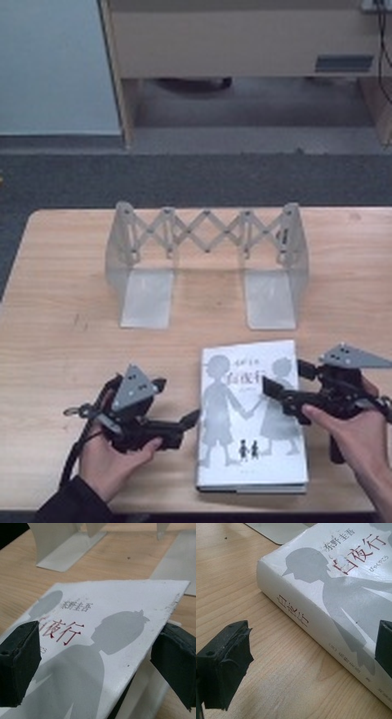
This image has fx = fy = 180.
(1) closer to camera: the surface at (85, 605) or the cover located at (103, 617)?
Solution: the cover located at (103, 617)
(2) Depth to the surface at (159, 591), please.
Solution: 9.8 centimeters
(3) Depth check: which is nearer the camera, the surface at (66, 657) or the surface at (180, 561)?
Solution: the surface at (66, 657)
(4) Depth difference? the surface at (46, 636) vs. the surface at (50, 655).
Solution: 2.7 centimeters
(5) Tell me the distance from the camera to the surface at (50, 632).
Solution: 13.1 centimeters
(6) Report the point-to-point distance between the cover located at (103, 617) and the surface at (66, 657).
Solution: 3.1 centimeters
(7) What's the as-the-crow-flies distance from the surface at (180, 561) to the surface at (46, 636)?
Solution: 19.1 centimeters
